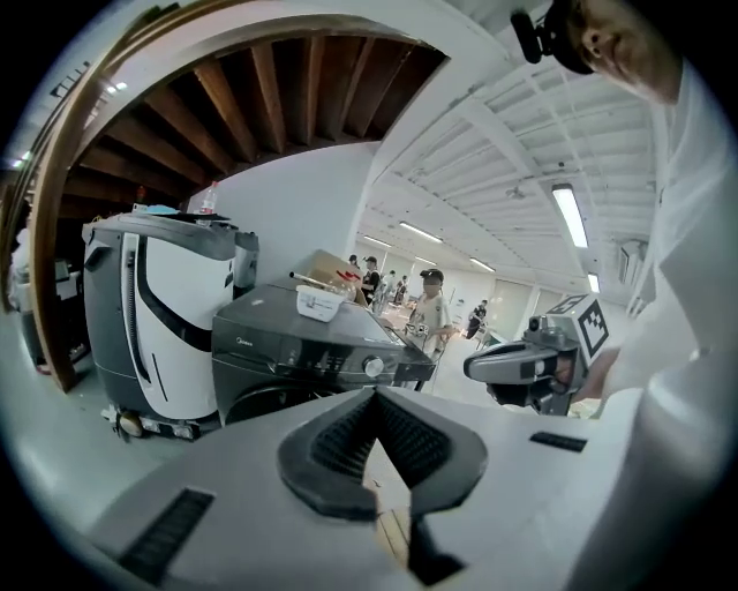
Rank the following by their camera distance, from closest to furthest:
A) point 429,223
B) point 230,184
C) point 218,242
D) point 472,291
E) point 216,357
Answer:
1. point 216,357
2. point 218,242
3. point 230,184
4. point 429,223
5. point 472,291

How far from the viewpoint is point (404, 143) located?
137.8 cm

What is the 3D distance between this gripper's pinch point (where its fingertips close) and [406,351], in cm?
125.3

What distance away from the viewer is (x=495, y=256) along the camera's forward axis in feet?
13.403

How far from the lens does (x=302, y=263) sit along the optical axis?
1.736m

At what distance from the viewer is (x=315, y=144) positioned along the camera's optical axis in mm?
1369

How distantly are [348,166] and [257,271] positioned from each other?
146.1cm

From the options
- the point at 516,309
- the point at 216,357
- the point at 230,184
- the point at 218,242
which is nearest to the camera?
the point at 216,357

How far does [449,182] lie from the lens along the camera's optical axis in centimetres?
207.6

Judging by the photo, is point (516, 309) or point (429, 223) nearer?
point (429, 223)

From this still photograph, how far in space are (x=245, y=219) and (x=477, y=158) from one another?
2.476 m

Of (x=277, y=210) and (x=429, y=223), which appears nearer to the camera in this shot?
(x=277, y=210)

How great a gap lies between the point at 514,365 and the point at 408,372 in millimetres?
1056

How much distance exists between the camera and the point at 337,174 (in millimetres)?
1596

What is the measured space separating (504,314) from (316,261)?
5825 millimetres

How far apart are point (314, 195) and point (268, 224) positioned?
0.545m

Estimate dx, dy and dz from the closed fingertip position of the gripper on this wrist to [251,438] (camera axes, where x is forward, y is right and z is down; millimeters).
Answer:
(-62, -54, 1)

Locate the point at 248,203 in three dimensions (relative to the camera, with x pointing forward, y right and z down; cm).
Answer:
(134.3, -116.6, -89.3)

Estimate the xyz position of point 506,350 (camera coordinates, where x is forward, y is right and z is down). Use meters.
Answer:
(0.200, 0.189, 0.074)

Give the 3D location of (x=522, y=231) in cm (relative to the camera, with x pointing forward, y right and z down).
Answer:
(235.6, 266.8, -114.8)

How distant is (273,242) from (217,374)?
1.480 meters

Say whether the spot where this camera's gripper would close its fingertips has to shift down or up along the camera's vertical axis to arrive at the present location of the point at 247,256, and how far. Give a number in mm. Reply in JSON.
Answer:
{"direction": "up", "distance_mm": 359}

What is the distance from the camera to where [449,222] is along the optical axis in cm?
328.0

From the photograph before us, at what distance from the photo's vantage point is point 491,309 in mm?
5142

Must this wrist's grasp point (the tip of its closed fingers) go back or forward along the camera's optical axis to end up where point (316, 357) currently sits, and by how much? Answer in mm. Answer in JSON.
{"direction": "forward", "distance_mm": 355}

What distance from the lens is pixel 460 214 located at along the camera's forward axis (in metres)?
2.767

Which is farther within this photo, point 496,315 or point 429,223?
point 496,315
